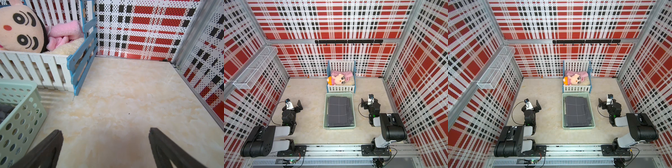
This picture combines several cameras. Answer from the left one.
I need to know which of the plush doll at <13, 29> and the surface at <178, 89> is farther from the camera.
1: the plush doll at <13, 29>
2: the surface at <178, 89>
Answer: 2
Which is closer: the surface at <165, 62>, the surface at <22, 104>?
1: the surface at <165, 62>
2: the surface at <22, 104>
Answer: 2
How far back from the lens is the surface at <160, 140>?
1: 8 centimetres
2: 5 centimetres
Answer: 1
Tell me the distance from the viewpoint to the surface at <122, 47>.
1: 45 centimetres
2: 100 centimetres
3: 67 centimetres
Answer: 1
